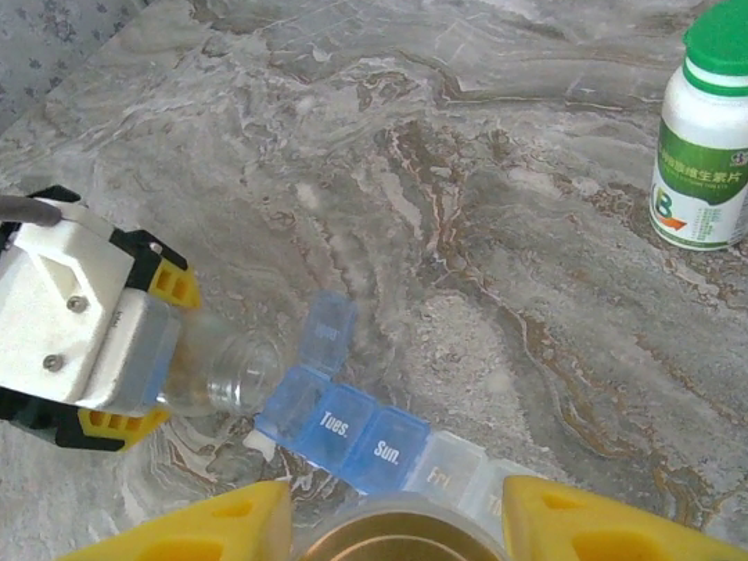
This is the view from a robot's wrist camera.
Tell me how wide the blue pill box is.

28 mm.

I'd like the distance from the camera to the green-capped bottle.

211 mm.

Which sits in front relative to the camera, the blue pill box or the raised lid?

The blue pill box.

What is the longest measurement of the blue pill box?

42 mm.

How far is the marble table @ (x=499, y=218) from me, looking through this camera?

325 mm.

